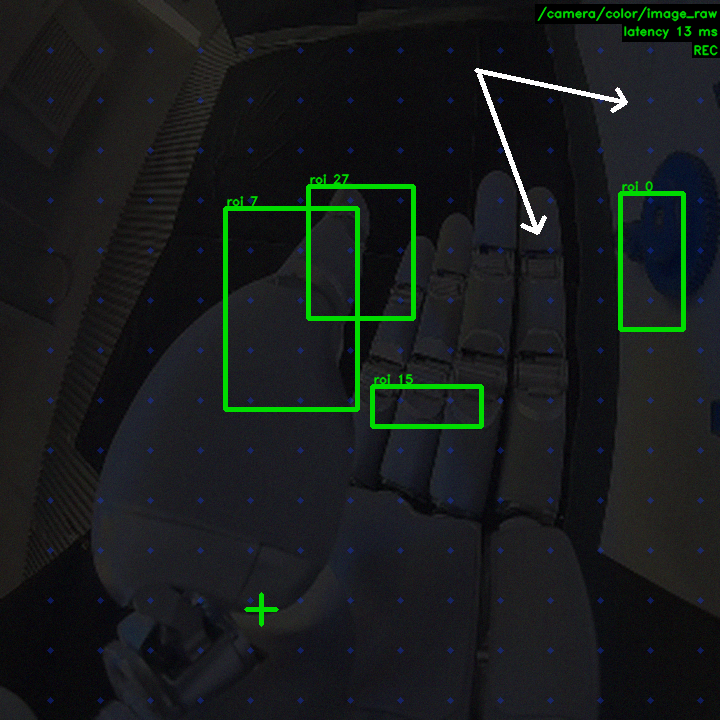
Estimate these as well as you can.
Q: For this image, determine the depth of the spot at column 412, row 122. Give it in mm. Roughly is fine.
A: 781 millimetres
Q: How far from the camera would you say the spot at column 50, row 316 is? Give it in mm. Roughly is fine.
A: 1139 millimetres
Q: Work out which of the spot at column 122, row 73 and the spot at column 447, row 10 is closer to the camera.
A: the spot at column 447, row 10
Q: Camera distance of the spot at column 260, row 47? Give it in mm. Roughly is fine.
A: 1124 millimetres
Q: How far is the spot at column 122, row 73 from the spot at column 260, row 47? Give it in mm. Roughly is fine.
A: 1136 millimetres
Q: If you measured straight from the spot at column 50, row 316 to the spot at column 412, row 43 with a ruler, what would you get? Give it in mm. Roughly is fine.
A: 1958 millimetres
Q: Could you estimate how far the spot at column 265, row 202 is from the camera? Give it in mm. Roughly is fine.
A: 898 millimetres
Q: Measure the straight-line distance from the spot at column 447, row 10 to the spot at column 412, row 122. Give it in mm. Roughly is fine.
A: 507 millimetres
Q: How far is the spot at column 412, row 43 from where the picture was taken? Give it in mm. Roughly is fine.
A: 847 millimetres
